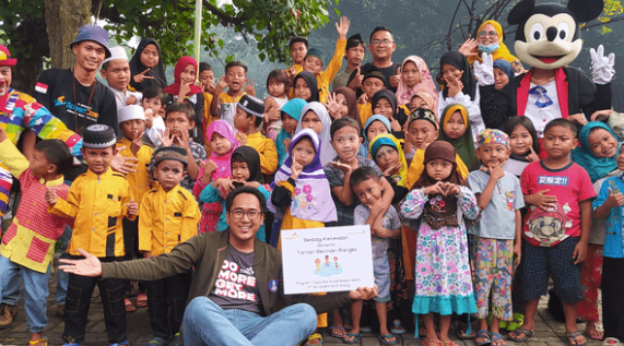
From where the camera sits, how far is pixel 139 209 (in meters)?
4.74

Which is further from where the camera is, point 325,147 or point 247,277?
point 325,147

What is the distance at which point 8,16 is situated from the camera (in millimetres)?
9239

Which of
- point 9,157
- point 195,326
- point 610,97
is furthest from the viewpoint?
point 610,97

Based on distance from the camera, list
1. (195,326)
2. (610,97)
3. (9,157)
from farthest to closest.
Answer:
(610,97) > (9,157) > (195,326)

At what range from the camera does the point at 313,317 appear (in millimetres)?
3986

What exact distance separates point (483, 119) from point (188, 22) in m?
6.89

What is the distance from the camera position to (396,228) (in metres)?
4.79

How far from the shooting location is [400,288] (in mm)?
5021

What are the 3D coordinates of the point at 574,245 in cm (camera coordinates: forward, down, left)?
(475, 59, -215)

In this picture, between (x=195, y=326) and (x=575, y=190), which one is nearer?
(x=195, y=326)

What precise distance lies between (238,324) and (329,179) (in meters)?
1.57

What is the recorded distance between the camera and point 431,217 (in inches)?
183

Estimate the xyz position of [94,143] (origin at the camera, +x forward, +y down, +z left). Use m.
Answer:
(4.43, -0.23, 1.68)

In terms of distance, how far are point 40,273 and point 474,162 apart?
3.79m

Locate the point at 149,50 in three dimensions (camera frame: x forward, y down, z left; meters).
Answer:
(6.56, -1.39, 1.86)

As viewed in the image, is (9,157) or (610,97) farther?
(610,97)

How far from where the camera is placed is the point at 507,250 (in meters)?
4.73

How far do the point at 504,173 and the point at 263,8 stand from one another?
5.72 m

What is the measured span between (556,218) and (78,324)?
3900 millimetres

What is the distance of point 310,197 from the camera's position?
15.4 ft

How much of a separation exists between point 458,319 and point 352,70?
344 centimetres

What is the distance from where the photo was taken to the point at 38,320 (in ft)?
14.8
